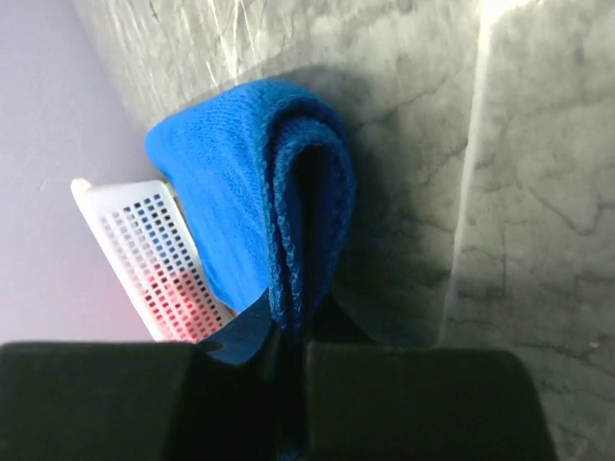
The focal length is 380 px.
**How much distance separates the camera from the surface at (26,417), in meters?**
I'd say 0.030 meters.

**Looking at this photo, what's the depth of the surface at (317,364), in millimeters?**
I'd say 33 millimeters.

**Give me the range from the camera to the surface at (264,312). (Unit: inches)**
Close to 3.8 inches.

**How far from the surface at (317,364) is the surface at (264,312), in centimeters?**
roughly 6.6 centimeters

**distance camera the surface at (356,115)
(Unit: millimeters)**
About 84 millimeters.

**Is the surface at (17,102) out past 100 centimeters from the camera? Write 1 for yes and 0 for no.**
0

